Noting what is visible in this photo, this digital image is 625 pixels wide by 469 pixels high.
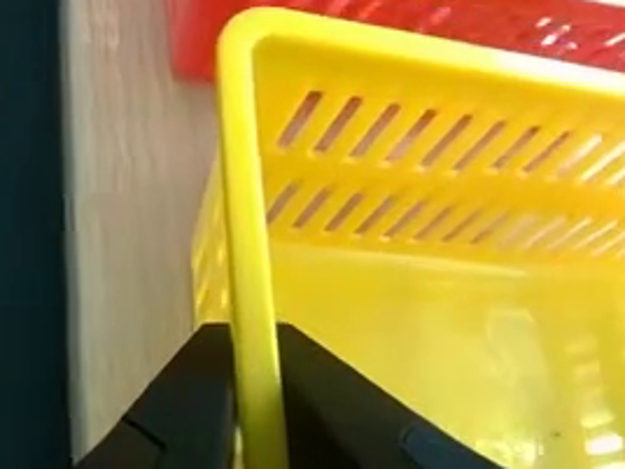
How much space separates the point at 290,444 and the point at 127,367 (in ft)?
0.226

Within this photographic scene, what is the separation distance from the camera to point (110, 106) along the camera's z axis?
0.544 ft

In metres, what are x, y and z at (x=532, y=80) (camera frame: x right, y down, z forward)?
(0.036, -0.025, 0.133)

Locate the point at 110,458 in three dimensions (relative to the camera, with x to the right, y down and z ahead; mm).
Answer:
(-18, 20, 66)

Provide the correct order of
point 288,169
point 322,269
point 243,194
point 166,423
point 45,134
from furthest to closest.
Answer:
point 45,134
point 322,269
point 288,169
point 243,194
point 166,423

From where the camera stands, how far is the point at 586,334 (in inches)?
7.83

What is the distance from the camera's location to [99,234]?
15.3 centimetres

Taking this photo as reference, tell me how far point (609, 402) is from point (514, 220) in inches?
2.11

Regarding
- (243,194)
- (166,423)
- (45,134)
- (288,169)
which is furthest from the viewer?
(45,134)

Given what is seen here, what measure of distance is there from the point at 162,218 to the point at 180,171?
13mm

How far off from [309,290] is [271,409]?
0.277ft

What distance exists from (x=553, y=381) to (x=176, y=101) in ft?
0.366

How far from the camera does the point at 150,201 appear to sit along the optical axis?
0.161 m

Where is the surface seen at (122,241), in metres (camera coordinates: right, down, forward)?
(-0.040, 0.001, 0.154)

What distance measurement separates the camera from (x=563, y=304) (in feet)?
0.652

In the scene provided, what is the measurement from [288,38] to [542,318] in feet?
0.367

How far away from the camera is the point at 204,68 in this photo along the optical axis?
0.579ft

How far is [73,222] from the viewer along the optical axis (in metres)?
0.153

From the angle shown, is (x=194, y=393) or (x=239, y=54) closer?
(x=194, y=393)

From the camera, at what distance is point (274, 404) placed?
8.8 cm

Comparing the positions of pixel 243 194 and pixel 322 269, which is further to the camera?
pixel 322 269

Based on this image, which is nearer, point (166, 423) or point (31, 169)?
point (166, 423)

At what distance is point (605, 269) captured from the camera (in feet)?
0.676
